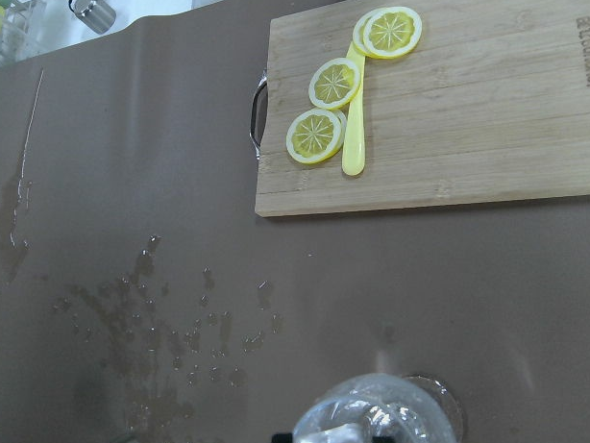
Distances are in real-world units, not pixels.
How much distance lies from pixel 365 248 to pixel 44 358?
413mm

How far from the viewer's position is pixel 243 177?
1.619 feet

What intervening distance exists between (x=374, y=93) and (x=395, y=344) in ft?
0.780

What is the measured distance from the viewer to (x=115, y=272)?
1.740ft

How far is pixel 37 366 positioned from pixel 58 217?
19.1 centimetres

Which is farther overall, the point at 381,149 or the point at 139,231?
the point at 139,231

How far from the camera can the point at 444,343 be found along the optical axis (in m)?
0.366

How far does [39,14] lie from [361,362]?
39.99 inches

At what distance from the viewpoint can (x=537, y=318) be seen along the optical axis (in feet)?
1.130

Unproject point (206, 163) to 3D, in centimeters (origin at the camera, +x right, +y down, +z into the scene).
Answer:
(-10.4, -6.8, 52.0)

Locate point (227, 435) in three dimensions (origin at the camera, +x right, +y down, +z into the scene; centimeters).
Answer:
(-6.4, 20.1, 41.9)

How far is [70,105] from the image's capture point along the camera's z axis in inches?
25.82

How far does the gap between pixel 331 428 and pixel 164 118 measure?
47.5cm

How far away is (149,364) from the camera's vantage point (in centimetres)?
47.5

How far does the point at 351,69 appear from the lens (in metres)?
0.442

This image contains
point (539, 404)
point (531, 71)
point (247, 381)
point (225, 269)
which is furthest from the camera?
point (225, 269)

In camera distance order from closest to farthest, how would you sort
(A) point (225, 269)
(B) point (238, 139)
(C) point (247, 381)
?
(C) point (247, 381) < (A) point (225, 269) < (B) point (238, 139)

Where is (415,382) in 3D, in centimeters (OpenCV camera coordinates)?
(9.9, 13.2, 36.5)

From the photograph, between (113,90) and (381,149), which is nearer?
(381,149)

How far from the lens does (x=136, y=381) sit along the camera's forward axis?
476mm

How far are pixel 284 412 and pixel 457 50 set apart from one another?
0.370 m

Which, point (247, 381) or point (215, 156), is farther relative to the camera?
point (215, 156)

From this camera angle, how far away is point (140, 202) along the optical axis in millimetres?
545
